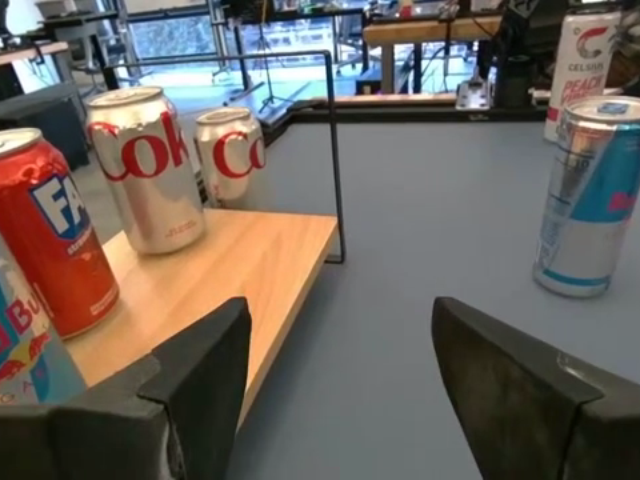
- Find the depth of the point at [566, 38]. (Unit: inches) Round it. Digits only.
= 22
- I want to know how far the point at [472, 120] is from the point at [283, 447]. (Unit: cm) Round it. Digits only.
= 65
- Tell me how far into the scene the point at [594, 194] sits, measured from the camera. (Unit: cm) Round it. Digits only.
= 29
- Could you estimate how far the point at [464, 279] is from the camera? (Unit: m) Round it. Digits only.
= 0.37
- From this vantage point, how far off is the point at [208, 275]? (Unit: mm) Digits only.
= 317
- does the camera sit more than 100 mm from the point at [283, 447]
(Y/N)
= Y.
